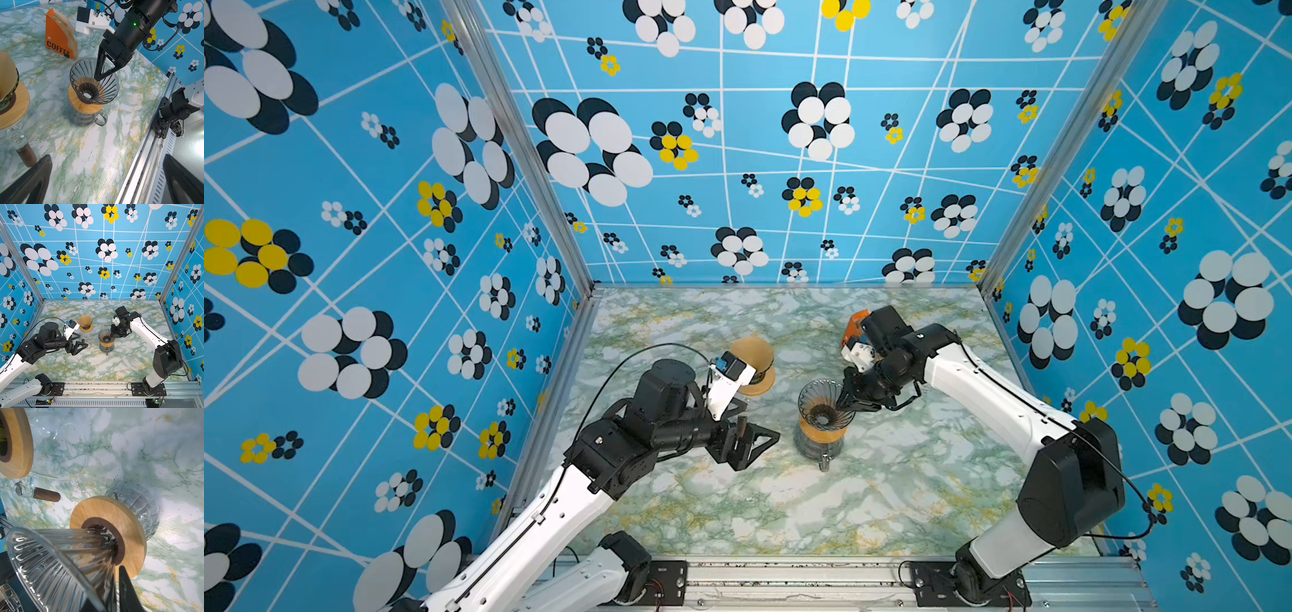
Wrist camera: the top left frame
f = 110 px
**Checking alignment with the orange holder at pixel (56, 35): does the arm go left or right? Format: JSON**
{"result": "left"}

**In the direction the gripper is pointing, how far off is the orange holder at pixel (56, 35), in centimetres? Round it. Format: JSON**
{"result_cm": 38}

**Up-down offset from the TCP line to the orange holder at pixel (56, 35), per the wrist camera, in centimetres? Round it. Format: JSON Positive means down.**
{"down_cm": -8}

